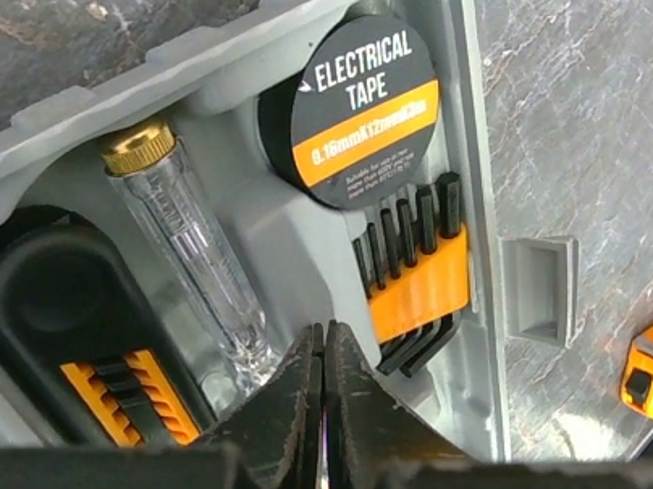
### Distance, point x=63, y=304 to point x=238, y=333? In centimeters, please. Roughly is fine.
5 centimeters

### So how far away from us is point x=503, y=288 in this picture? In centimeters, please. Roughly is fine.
19 centimeters

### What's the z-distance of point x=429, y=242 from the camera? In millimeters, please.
167 millimeters

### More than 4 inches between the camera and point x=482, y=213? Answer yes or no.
yes

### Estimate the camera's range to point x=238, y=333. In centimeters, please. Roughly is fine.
14 centimeters

